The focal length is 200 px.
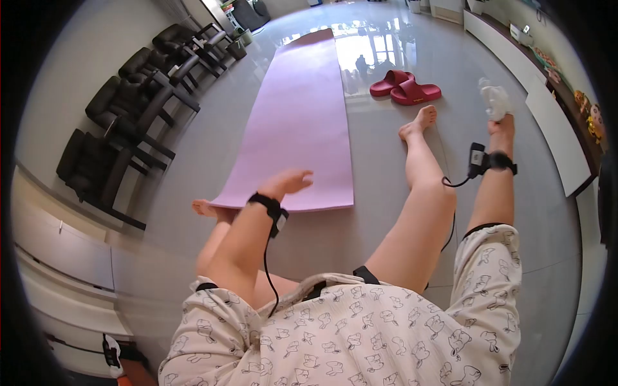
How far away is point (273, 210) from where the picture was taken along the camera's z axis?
37.0cm

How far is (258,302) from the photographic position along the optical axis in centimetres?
46.4

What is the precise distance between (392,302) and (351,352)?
0.100 meters

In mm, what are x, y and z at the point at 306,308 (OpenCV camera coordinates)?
(-10, 201, 324)

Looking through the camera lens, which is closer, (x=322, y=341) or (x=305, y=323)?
(x=322, y=341)

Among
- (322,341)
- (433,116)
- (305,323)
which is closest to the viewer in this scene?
(322,341)

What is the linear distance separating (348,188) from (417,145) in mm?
292

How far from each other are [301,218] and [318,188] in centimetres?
11.6

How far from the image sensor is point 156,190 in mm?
1347

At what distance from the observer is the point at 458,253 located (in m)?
0.242

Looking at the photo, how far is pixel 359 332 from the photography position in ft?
0.730

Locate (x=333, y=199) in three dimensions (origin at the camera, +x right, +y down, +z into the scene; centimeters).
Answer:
(6.9, 0.1, 64.9)

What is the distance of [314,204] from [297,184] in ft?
0.707

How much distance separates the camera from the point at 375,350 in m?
0.179

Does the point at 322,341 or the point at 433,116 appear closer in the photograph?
the point at 322,341

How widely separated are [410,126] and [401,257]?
531 millimetres

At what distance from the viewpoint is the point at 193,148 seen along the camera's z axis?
4.615 ft

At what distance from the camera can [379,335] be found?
19.7 centimetres

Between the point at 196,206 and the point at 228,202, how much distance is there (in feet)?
0.728

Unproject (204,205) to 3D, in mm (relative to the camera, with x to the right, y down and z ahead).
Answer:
(-477, 29, 783)

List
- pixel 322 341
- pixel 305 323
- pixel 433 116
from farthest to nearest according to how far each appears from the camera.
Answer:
pixel 433 116 → pixel 305 323 → pixel 322 341

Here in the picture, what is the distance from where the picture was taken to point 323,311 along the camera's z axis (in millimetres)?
304
